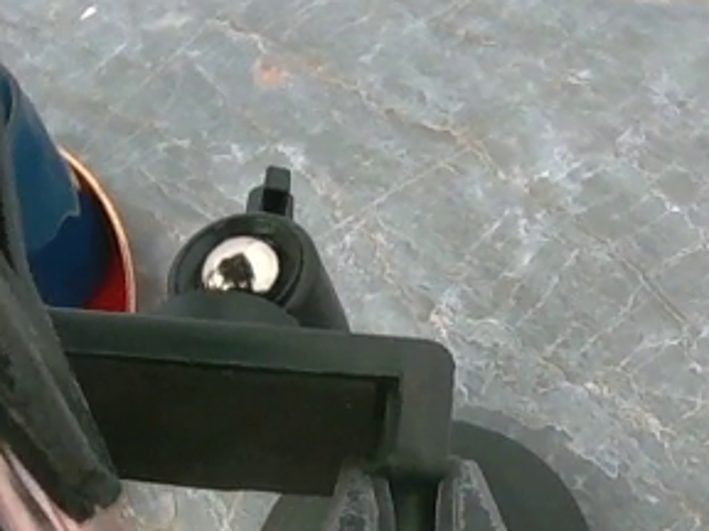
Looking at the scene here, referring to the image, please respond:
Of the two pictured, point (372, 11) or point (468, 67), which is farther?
point (372, 11)

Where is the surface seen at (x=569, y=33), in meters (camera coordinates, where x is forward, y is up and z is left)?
(0.454, 0.108, -0.101)

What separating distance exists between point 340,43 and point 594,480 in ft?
0.855

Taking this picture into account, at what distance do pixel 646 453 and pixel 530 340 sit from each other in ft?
0.203

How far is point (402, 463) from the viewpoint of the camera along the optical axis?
0.431 ft

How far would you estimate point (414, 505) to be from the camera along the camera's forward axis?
12.5 centimetres

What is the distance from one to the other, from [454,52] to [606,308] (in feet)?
0.537

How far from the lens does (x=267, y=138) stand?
452 millimetres

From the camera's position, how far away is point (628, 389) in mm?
333

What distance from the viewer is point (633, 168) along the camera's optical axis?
39.5 cm

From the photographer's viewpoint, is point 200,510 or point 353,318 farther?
point 353,318

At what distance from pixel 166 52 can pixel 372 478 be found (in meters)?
0.408

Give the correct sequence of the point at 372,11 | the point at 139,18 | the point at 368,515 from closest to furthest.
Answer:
1. the point at 368,515
2. the point at 372,11
3. the point at 139,18

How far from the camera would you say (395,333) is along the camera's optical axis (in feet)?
1.214

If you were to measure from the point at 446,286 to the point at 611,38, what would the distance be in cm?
15.5

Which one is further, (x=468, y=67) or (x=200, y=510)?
(x=468, y=67)

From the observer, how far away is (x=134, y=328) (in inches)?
5.66

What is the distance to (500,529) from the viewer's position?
0.112m

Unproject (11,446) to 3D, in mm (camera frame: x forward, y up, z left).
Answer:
(87, -16, 30)

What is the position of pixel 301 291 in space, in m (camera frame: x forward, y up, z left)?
(0.170, -0.005, 0.009)

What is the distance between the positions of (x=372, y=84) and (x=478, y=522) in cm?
36.3

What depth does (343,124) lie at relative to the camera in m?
0.447

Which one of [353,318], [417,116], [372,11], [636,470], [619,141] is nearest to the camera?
[636,470]
